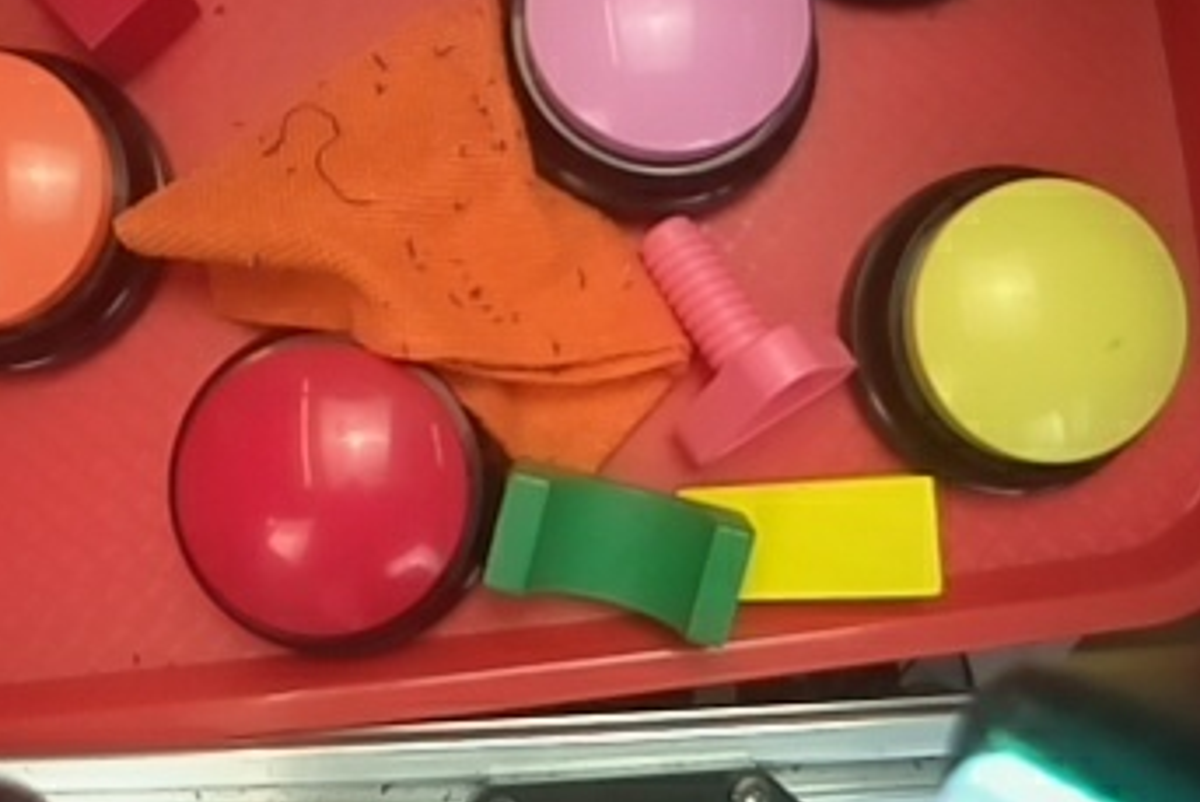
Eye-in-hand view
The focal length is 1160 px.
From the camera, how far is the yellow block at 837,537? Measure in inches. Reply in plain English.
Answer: The camera sees the yellow block at 837,537 at a depth of 11.5 inches.
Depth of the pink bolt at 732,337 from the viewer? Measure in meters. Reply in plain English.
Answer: The depth of the pink bolt at 732,337 is 0.285 meters.
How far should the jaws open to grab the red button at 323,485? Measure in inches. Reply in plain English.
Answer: The real width of the red button at 323,485 is roughly 3.1 inches.
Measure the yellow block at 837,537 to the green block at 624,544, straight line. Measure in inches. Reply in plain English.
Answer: distance from the yellow block at 837,537 to the green block at 624,544 is roughly 2.2 inches
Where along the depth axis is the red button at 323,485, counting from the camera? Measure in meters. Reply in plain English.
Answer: The estimated depth of the red button at 323,485 from the camera is 0.270 meters.
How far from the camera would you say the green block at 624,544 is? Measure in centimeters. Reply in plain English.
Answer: From the viewpoint of this photo, the green block at 624,544 is 27.9 centimeters away.
